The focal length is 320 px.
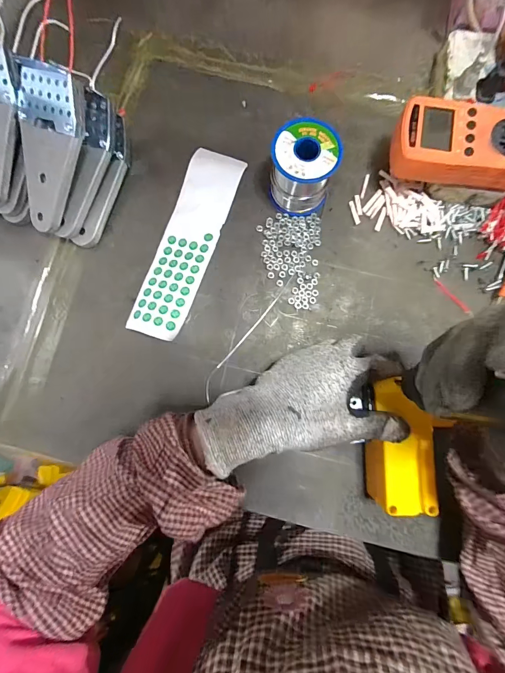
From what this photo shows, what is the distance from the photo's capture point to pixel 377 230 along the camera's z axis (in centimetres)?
35.1

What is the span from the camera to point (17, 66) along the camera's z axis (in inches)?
11.24

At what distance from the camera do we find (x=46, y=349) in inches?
13.01

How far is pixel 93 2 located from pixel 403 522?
698mm

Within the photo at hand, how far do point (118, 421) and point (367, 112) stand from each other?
0.45 metres

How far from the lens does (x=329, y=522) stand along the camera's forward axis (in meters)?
0.31

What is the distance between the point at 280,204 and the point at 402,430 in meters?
0.26

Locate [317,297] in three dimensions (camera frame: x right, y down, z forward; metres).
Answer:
(0.069, -0.042, 0.342)

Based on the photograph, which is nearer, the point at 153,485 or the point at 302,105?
the point at 153,485

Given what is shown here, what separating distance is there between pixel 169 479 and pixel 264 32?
1.695 ft

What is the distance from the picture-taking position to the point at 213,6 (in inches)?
16.22

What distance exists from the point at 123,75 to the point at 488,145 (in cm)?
40.4

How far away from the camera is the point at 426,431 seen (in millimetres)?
276

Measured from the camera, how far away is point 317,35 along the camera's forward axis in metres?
0.40

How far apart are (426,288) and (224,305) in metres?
0.22

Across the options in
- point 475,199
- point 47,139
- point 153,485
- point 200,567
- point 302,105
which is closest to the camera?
point 153,485

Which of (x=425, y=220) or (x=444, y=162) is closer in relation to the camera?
(x=444, y=162)

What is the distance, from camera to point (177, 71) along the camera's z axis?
38.9 cm

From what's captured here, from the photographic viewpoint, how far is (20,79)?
289 mm

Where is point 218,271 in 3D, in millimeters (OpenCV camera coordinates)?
(-36, -69, 343)

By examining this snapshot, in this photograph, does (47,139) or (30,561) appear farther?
(47,139)

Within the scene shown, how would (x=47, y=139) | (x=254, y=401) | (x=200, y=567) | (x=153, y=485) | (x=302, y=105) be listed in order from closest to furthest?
1. (x=153, y=485)
2. (x=254, y=401)
3. (x=47, y=139)
4. (x=302, y=105)
5. (x=200, y=567)

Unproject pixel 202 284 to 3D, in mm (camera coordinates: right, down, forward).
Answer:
(-52, -54, 338)
